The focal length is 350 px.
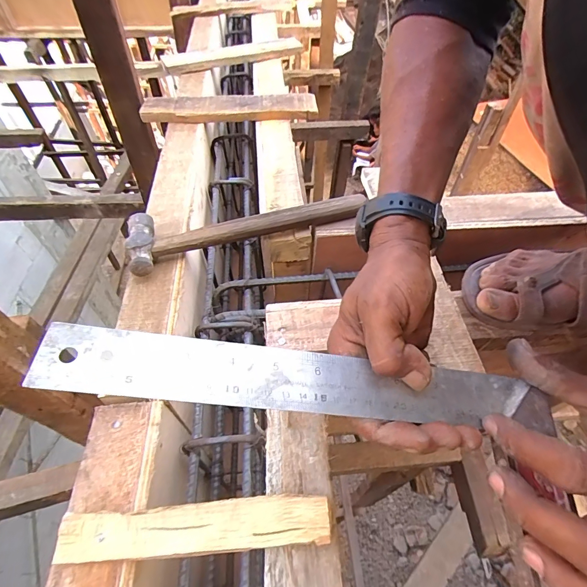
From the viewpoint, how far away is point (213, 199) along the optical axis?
62.7cm

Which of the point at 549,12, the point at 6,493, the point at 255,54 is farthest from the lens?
the point at 255,54

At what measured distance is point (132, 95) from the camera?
79.4 cm

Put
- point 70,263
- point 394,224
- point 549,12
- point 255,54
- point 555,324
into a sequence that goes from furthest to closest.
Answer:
point 70,263, point 255,54, point 555,324, point 394,224, point 549,12

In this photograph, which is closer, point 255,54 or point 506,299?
point 506,299

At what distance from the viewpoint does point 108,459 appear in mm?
315

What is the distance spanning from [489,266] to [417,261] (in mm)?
258

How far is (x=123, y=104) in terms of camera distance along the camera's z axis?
2.610ft

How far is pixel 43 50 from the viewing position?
205.7cm

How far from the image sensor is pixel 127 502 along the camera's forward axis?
11.63 inches

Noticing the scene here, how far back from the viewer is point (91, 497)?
0.977 ft

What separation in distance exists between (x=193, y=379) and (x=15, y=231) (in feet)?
8.90

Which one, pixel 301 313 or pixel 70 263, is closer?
pixel 301 313

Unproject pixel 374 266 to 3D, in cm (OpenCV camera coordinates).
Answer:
(5.3, -1.8, 23.3)

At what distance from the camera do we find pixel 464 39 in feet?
0.86

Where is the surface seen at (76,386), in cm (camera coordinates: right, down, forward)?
(-10.8, 4.6, 17.6)

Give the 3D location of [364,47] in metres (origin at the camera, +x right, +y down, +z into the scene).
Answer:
(0.250, -0.866, 1.245)

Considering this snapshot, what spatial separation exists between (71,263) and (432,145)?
2.35 m

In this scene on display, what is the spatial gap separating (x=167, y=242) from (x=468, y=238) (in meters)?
0.41

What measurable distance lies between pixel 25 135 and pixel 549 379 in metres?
1.81

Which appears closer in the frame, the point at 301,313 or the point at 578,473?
the point at 578,473

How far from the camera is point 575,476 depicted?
167mm

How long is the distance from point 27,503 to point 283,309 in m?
0.57
